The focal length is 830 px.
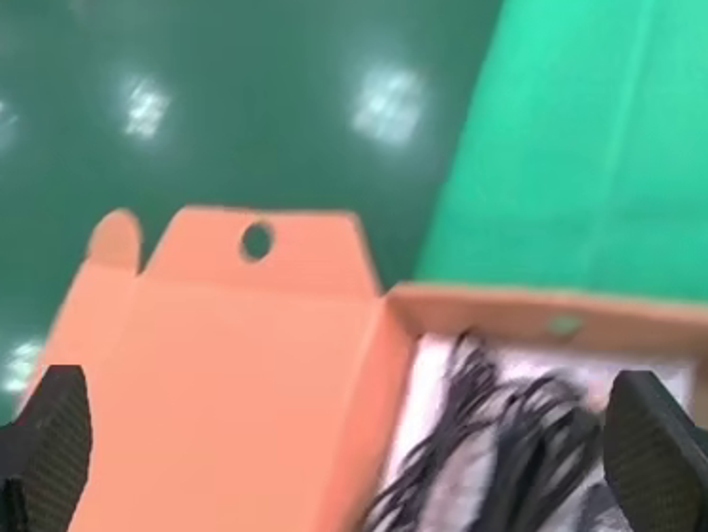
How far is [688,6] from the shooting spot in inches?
20.50

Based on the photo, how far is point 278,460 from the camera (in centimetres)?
44.2

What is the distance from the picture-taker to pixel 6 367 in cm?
58.2

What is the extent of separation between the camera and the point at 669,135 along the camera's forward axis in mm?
476

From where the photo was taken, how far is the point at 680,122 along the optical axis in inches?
18.79

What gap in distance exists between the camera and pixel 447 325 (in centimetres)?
43.9

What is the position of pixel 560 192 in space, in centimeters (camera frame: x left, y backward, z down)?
(-11.7, -48.5, -4.0)

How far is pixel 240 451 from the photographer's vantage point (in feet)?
1.49

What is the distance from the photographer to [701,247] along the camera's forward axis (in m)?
0.43

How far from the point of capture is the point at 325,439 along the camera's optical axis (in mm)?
437

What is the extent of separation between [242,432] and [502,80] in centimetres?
28.0

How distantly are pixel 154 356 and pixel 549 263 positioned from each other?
0.805 ft

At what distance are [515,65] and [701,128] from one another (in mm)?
131

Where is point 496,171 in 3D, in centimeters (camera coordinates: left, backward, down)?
(-8.5, -51.3, -5.5)

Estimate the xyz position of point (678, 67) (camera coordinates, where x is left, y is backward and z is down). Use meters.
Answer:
(-0.186, -0.499, -0.113)
